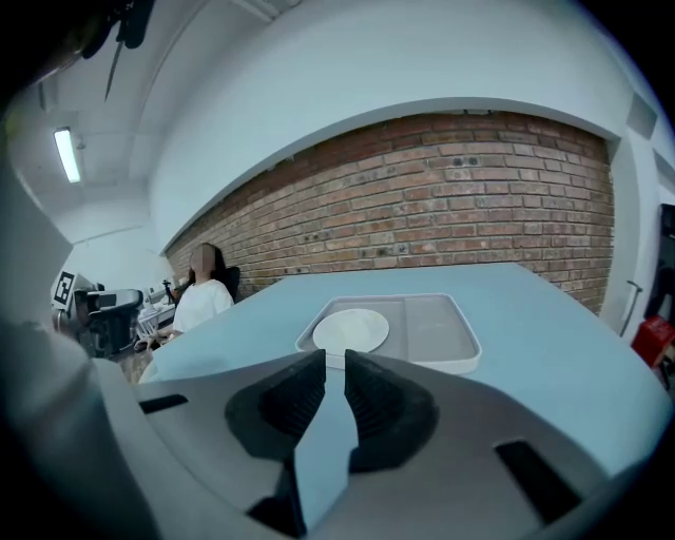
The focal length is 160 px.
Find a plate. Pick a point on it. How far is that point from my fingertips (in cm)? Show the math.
Where the fingertips would meet: at (327, 347), depth: about 10.7 cm
Plate: at (362, 330), depth: about 32.3 cm
Forward = object depth - fingertip depth = 32.3 - 10.7 = 21.6 cm
Right of the fingertips: about 6.0 cm
Down from the fingertips: about 7.1 cm
Distance = sqrt(forward^2 + right^2 + down^2) = sqrt(21.6^2 + 6.0^2 + 7.1^2) = 23.5 cm
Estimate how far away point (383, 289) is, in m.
0.531
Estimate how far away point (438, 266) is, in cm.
64.6
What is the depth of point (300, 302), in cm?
56.7
